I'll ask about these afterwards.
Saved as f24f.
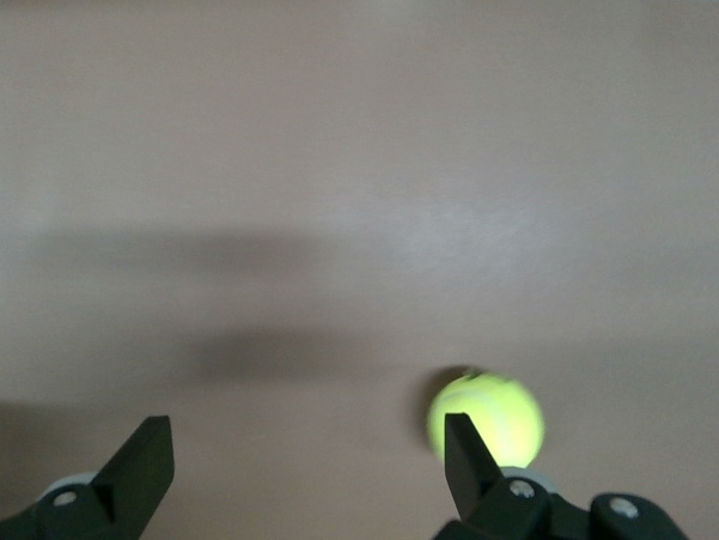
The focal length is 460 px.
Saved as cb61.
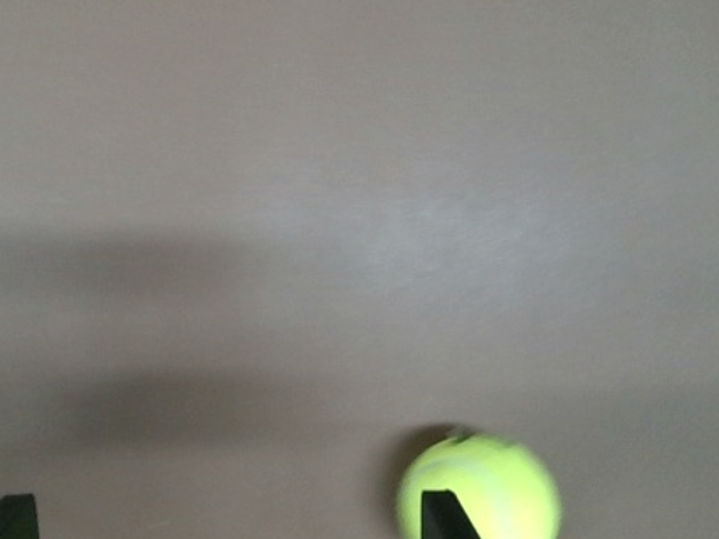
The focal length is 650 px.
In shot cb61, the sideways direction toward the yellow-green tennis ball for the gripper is right.
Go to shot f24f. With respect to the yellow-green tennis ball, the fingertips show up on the left side of the frame.
